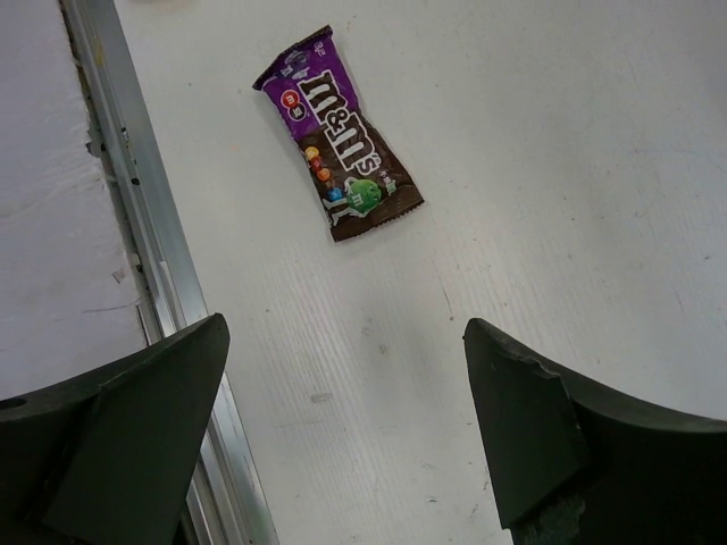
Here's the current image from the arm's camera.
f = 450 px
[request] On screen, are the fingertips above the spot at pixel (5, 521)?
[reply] yes
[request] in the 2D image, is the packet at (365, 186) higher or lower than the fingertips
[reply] higher
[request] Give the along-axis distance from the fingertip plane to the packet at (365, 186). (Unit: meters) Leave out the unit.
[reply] 0.14
